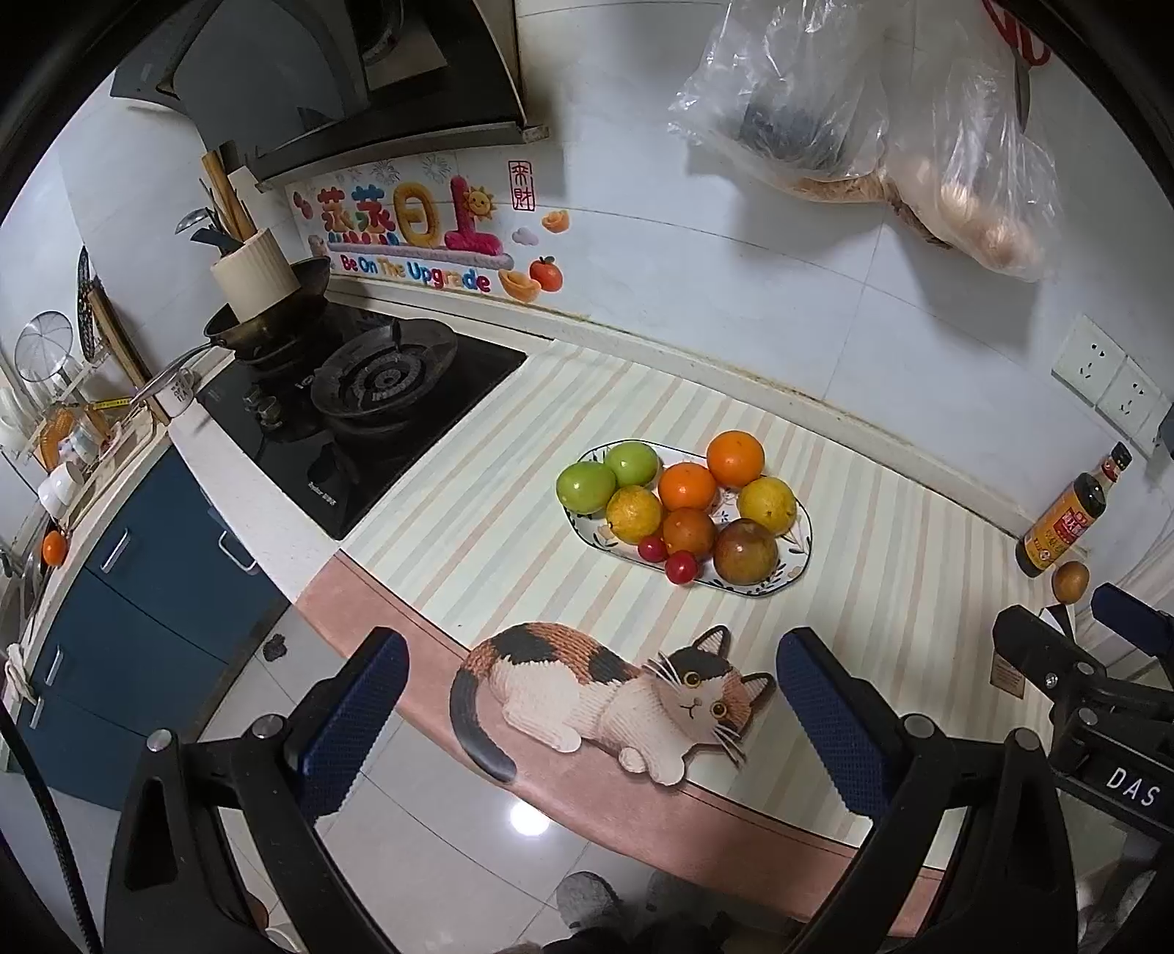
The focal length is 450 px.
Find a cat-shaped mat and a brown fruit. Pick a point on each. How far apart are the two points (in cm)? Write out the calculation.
Cat-shaped mat: at (608, 690), depth ≈ 39.0 cm
Brown fruit: at (745, 551), depth ≈ 40.3 cm
Gap across the image ≈ 18.1 cm
Depth gap = 40.3 - 39.0 = 1.3 cm
Straight-line distance = √(gap across the image² + depth gap²) = √(18.1² + 1.3²) = 18.1 cm
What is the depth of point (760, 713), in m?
0.37
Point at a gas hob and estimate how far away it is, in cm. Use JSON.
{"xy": [366, 410], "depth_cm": 56.3}
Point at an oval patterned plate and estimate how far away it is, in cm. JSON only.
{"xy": [795, 569], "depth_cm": 42.9}
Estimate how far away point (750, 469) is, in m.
0.46
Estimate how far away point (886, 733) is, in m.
0.07
